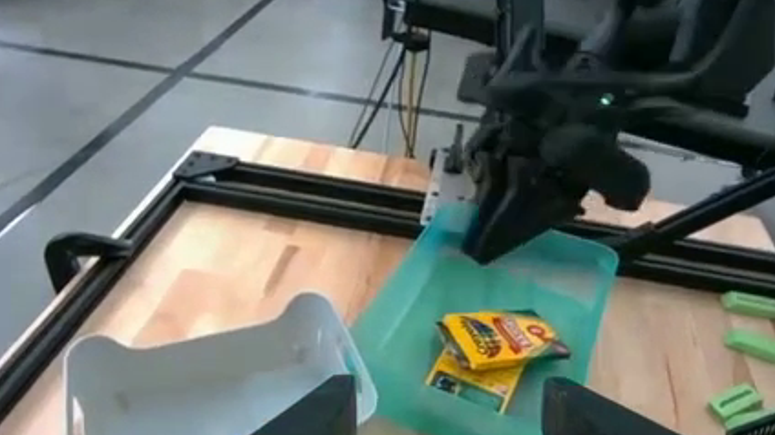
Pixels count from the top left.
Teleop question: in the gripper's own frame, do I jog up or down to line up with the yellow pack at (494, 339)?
down
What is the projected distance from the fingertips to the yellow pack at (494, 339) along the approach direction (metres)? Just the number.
0.387
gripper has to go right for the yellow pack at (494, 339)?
Yes.
